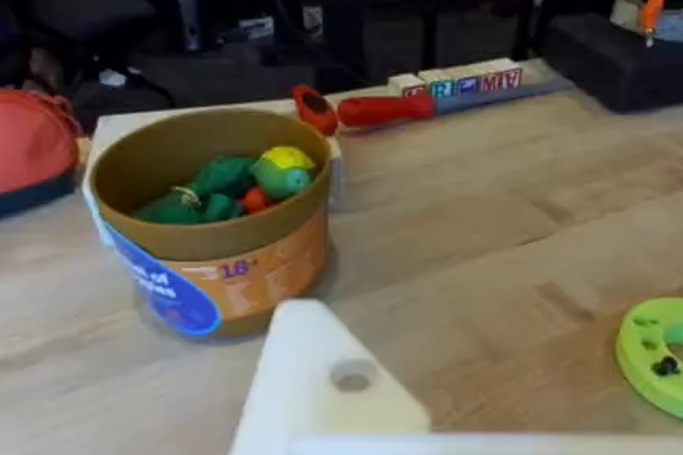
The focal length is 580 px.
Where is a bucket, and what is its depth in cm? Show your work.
Position in the image: (216, 270)
Endpoints: (107, 223), (326, 223)
Size in pixels = 326 - 107 = 219 px
Physical size ≈ 12.0 cm
Distance from the camera = focal length × physical size / size in pixels = 580 × 12.0 / 219 = 31.8 cm
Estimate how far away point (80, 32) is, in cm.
212.7
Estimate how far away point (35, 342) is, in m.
0.36
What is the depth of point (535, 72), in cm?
74.3
